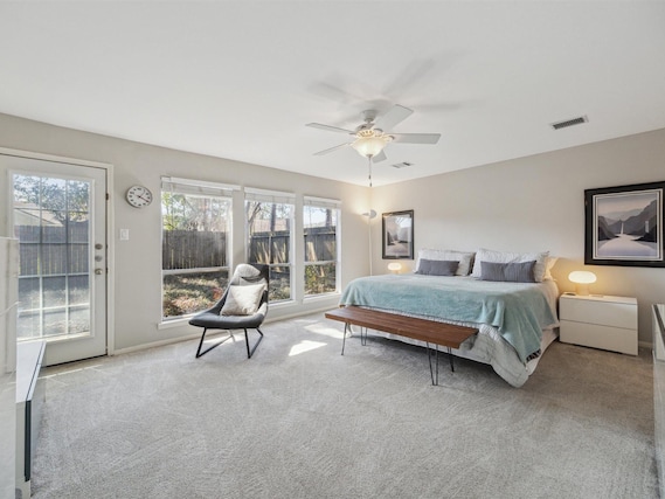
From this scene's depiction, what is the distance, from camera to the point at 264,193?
4620 millimetres

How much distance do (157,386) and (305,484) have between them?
172cm

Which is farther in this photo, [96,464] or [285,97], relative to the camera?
[285,97]

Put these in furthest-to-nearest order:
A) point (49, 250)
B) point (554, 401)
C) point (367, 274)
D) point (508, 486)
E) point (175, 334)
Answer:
point (367, 274) → point (175, 334) → point (49, 250) → point (554, 401) → point (508, 486)

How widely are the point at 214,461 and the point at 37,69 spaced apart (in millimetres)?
2854

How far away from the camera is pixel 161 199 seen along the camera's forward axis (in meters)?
3.73

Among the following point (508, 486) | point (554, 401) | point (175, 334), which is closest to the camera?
point (508, 486)

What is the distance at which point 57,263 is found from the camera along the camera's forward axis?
308 cm

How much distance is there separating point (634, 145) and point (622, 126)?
43 centimetres

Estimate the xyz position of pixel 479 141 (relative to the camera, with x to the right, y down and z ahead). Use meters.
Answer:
(1.76, -1.29, 3.61)

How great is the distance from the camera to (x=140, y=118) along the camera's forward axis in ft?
9.61

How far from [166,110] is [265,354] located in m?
2.56

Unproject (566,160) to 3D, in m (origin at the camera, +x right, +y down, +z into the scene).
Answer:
(3.02, -1.15, 3.88)

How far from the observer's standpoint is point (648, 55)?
1.98 metres

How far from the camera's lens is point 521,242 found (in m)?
4.29

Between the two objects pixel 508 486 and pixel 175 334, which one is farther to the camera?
pixel 175 334

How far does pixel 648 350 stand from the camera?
326 cm

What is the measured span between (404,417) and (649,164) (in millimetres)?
3883

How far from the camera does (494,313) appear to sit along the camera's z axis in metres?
2.67

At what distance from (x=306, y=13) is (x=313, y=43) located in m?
0.24

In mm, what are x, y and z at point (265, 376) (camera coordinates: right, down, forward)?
(-601, 1151, 2755)

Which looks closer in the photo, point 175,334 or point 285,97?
point 285,97

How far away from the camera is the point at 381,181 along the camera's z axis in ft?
18.8
